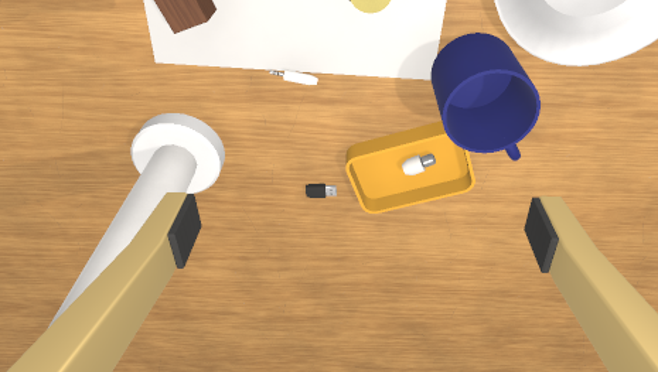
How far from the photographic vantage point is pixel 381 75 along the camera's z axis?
0.44 meters

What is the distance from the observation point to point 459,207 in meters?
0.54

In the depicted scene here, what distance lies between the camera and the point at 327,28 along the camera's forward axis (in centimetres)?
41.5

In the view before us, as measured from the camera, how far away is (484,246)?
1.909 feet

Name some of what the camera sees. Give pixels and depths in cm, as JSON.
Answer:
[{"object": "tray", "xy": [389, 177], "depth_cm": 51.7}, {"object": "plug", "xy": [296, 77], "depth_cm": 43.7}, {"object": "cube", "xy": [186, 4], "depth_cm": 37.8}, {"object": "mug", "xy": [484, 99], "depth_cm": 44.6}]

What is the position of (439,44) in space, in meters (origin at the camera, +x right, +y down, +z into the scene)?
(0.103, -0.130, 0.420)

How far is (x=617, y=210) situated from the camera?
53.3 cm

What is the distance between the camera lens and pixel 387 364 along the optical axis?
753 mm

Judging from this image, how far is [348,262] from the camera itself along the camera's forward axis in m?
0.61

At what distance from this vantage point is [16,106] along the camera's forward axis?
19.30 inches

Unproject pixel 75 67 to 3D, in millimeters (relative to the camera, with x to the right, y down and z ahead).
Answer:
(-237, -114, 458)
